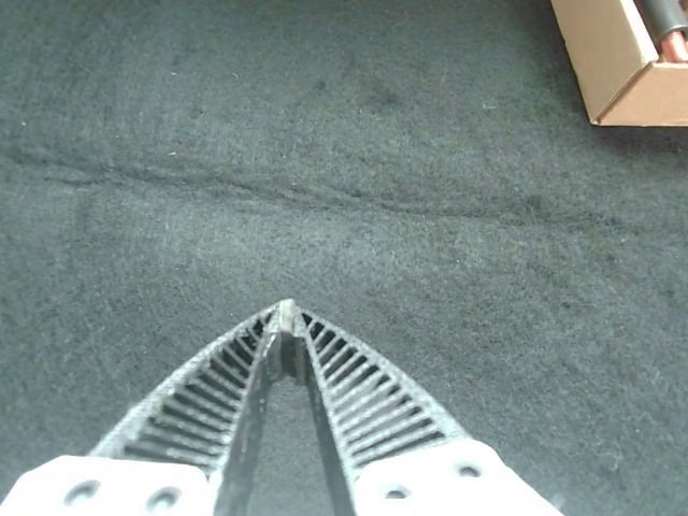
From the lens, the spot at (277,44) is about 22.1 cm away.
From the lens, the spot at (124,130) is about 19.7 cm away.
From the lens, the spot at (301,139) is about 20.3 cm away.
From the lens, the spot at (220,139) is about 20.0 cm away.
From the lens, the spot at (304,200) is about 19.2 cm away.
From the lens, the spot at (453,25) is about 23.7 cm away.
